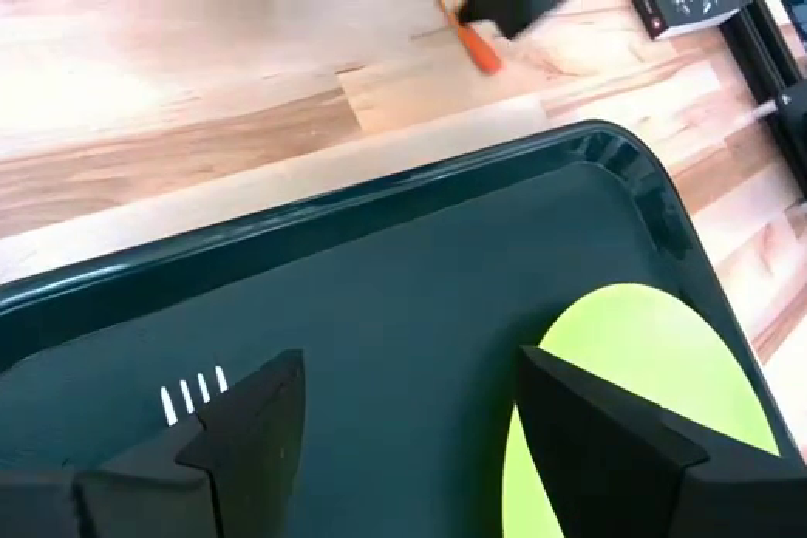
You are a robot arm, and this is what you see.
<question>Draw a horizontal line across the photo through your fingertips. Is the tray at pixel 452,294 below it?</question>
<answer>No.</answer>
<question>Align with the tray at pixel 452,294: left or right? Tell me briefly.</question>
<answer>The tray at pixel 452,294? right.</answer>
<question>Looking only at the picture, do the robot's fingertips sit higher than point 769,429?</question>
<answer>Yes.</answer>
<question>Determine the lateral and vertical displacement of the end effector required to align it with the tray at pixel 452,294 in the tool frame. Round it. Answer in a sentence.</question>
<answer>Move 4 centimeters to the right and 4 centimeters down.</answer>
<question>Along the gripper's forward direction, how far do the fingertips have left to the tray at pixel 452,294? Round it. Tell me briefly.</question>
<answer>Estimated 15 centimeters.</answer>
